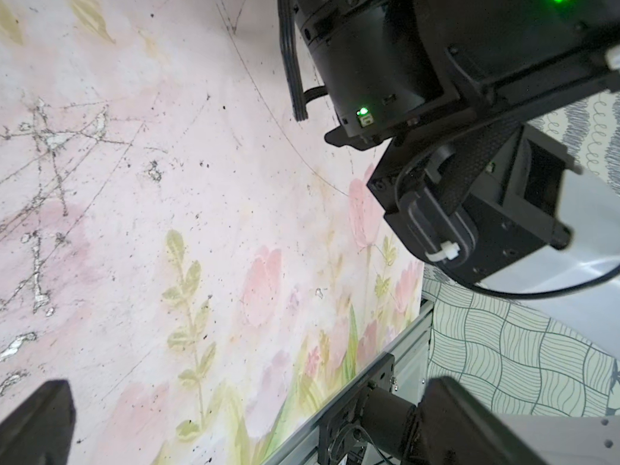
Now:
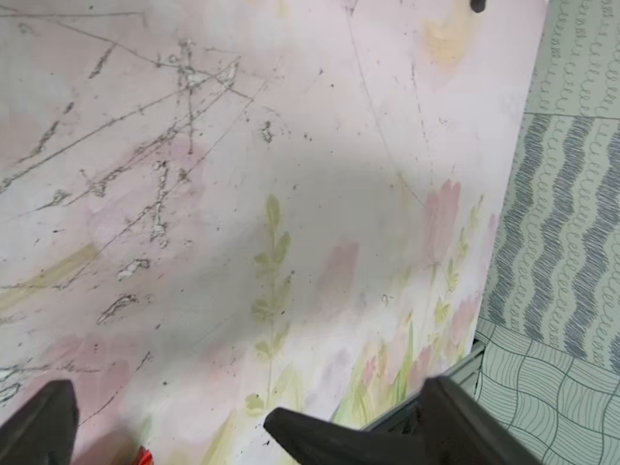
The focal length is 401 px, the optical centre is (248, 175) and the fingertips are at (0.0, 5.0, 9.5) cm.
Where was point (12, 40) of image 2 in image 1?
out of view
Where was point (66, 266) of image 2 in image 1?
out of view
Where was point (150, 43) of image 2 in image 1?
out of view
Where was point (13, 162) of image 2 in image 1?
out of view
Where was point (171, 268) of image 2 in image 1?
[64, 332]
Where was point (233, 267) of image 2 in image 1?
[138, 311]
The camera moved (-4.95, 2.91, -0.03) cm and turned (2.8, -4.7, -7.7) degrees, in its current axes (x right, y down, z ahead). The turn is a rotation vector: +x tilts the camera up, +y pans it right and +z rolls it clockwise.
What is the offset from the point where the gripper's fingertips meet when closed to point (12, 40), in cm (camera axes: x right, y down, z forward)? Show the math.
Same point in image 1: out of view, so can't triangulate
Depth ≈ 15.1 cm
Right of the camera ≈ -8.9 cm
Down from the camera ≈ -4.8 cm
Offset = (right, down, depth) - fingertips = (-8.9, -4.8, 15.1) - (0.0, 5.0, 9.5) = (-8.9, -9.8, 5.6) cm
Is that point where the fingertips would close? no
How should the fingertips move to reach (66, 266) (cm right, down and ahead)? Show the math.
Same point in image 1: out of view, so can't triangulate
Depth ≈ 18.0 cm
Right of the camera ≈ -8.2 cm
Down from the camera ≈ 3.8 cm
Offset = (right, down, depth) - fingertips = (-8.2, 3.8, 18.0) - (0.0, 5.0, 9.5) = (-8.2, -1.2, 8.5) cm
Is that point where the fingertips would close? no
